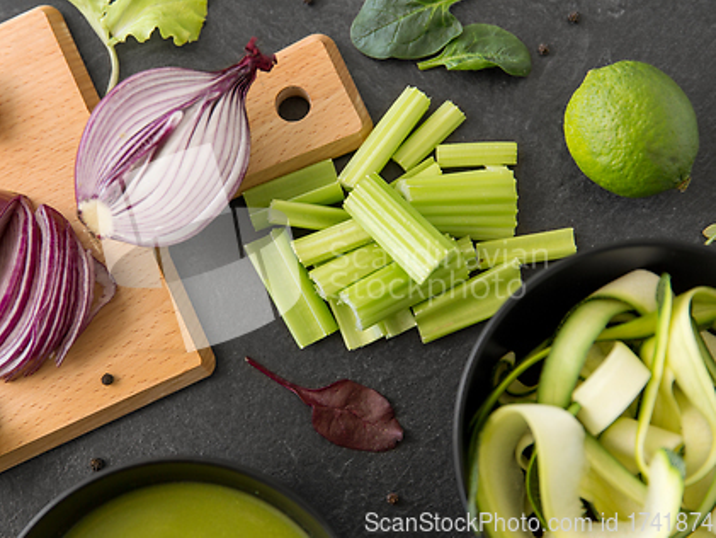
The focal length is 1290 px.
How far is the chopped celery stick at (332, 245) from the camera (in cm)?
60.9
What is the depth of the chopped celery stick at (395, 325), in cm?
61.0
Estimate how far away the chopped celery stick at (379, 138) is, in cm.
61.7
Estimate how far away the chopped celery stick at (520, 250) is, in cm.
61.2
